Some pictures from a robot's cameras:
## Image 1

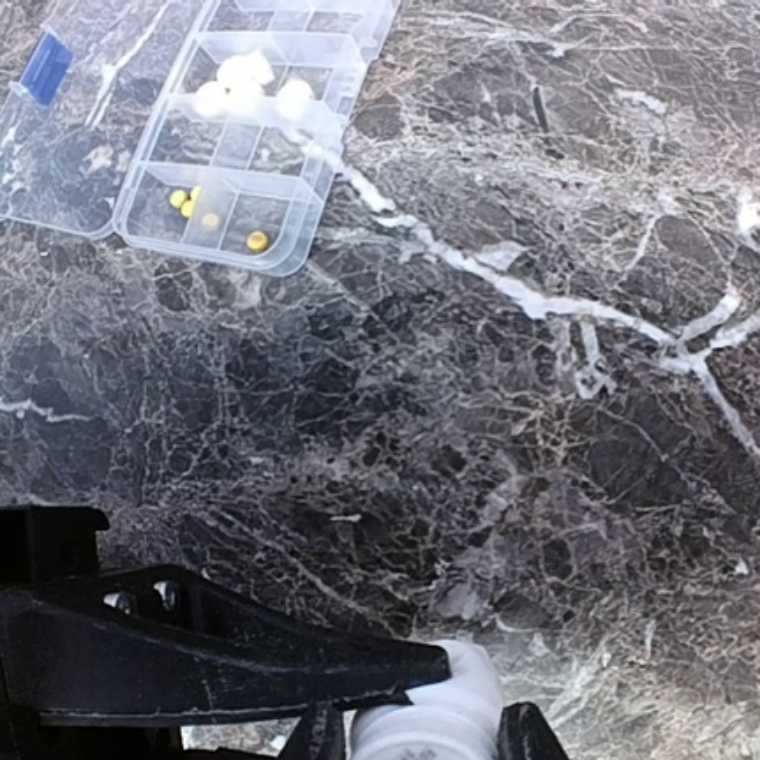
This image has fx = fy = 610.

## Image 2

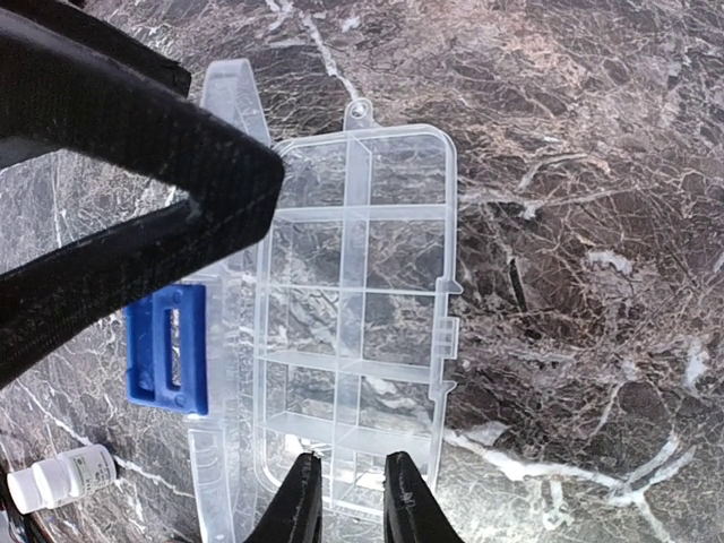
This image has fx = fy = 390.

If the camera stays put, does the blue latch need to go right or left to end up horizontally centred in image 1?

right

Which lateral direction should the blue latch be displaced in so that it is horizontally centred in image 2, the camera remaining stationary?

right

